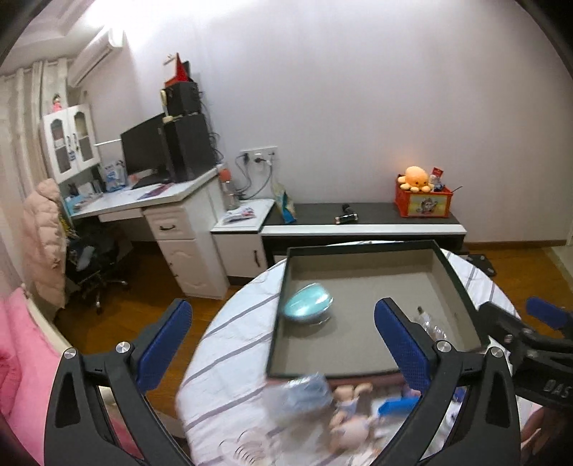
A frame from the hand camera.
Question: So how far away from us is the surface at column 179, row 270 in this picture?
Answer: ~1.264 meters

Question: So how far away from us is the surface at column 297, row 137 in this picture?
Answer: ~1.236 meters

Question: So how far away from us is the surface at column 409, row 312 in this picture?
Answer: ~0.291 meters

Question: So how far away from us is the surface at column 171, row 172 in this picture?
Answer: ~1.127 meters

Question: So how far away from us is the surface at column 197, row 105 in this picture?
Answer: ~1.101 meters

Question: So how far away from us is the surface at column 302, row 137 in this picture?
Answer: ~1.229 meters

